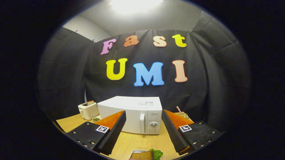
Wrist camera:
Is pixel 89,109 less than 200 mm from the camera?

no

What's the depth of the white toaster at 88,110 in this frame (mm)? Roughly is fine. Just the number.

447

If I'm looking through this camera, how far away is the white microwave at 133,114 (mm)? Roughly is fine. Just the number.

342

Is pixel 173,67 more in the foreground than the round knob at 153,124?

no

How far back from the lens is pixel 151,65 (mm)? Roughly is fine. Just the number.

774

